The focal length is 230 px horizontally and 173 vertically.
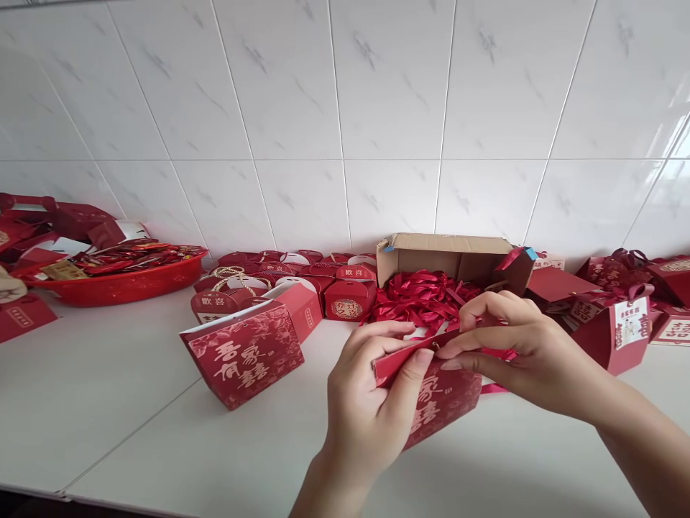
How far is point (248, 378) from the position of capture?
1.150ft

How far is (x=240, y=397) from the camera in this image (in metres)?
0.349

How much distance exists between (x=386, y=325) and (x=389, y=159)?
1.860 feet

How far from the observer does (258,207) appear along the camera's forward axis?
30.86 inches

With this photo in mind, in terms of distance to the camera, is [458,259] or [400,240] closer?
[400,240]

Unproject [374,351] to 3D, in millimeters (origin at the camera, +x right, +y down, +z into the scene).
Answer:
(21, 88, 163)

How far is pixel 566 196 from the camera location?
46.0 cm

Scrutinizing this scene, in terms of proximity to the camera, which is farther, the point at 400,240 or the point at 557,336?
the point at 400,240

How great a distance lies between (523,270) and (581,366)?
1.536 ft

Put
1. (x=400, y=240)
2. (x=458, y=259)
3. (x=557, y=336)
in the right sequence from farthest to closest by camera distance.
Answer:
1. (x=458, y=259)
2. (x=400, y=240)
3. (x=557, y=336)

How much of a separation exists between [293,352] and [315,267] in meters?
0.283

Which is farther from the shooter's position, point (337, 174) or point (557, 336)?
point (337, 174)

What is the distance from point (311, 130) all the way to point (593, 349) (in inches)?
32.97

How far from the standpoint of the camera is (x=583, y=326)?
0.286m

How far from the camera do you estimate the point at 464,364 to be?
0.508 ft

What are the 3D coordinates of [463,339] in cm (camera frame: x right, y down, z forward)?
(8.5, 7.8, 15.0)

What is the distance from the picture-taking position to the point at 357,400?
0.145 meters

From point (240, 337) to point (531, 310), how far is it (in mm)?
338

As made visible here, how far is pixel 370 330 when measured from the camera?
0.187m

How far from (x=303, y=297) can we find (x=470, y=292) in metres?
0.399

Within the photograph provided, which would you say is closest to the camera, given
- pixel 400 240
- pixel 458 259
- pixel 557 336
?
pixel 557 336

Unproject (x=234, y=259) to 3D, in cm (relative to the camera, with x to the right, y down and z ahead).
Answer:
(-32.3, 0.1, 79.4)

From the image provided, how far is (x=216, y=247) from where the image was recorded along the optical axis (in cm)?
92.6
